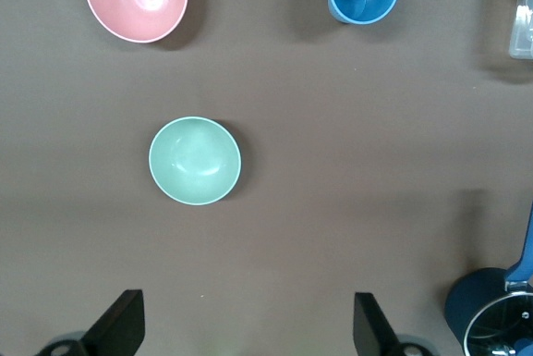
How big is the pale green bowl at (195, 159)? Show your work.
Physical span: about 14.0 cm
Opposite edges: (149, 161), (240, 161)
Apparent span = 240 - 149 = 91 px
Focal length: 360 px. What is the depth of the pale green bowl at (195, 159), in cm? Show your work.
Depth = focal length * physical span / apparent span = 360 * 14.0 / 91 = 55.4 cm
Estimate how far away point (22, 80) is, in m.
0.551
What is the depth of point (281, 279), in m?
0.655
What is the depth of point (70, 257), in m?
0.638
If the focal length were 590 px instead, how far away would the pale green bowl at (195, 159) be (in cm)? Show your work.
Depth = focal length * physical span / apparent span = 590 * 14.0 / 91 = 90.8 cm
